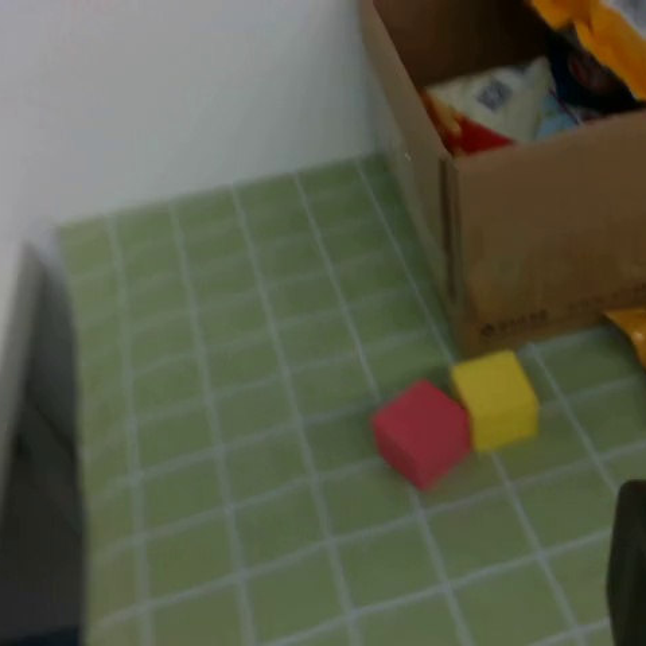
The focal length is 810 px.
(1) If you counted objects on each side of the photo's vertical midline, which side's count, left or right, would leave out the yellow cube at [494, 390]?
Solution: Left.
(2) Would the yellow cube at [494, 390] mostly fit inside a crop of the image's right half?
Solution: Yes.
